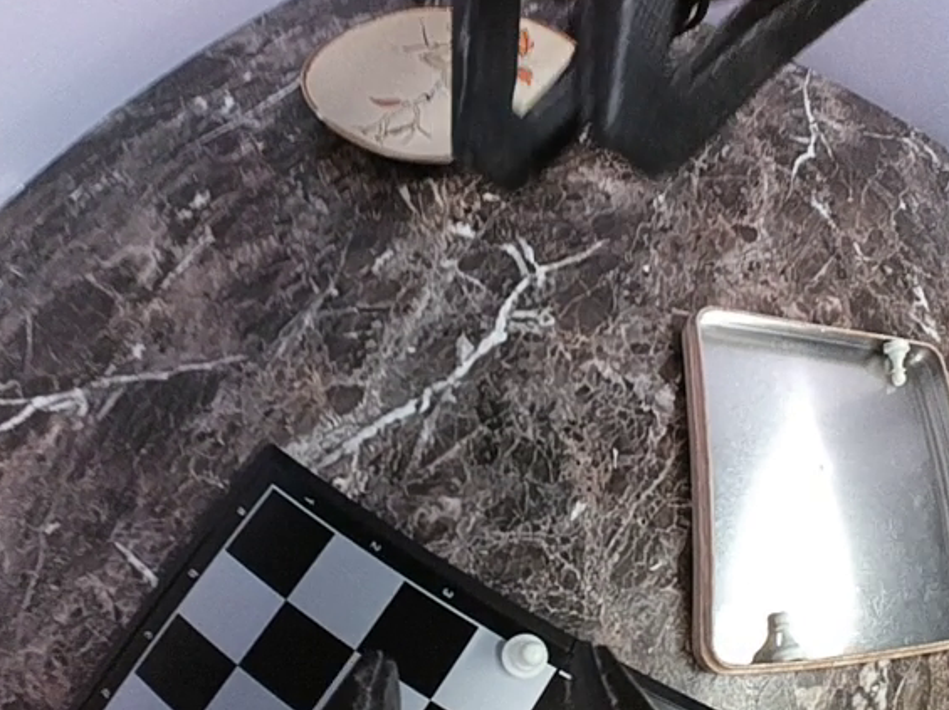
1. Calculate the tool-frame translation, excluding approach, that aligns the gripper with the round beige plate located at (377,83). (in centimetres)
Aligning the claw with the round beige plate located at (377,83) in the gripper's own frame takes 7 cm left and 12 cm up.
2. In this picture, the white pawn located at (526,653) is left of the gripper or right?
I'm going with right.
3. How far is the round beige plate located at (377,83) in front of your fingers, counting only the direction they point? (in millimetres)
346 mm forward.
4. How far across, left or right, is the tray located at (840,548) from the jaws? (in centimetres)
Roughly 16 cm right for the tray located at (840,548).
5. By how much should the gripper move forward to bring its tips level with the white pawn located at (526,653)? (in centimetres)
Looks like 7 cm.
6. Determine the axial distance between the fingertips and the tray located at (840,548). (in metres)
0.10 m along the approach axis.
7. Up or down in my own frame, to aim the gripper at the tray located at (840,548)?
For pointing at the tray located at (840,548), the required vertical shift in the gripper's own frame is down.
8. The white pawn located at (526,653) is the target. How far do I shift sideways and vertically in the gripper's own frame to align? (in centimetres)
The alignment correction needed for the white pawn located at (526,653) in the gripper's own frame is 2 cm right and 8 cm down.
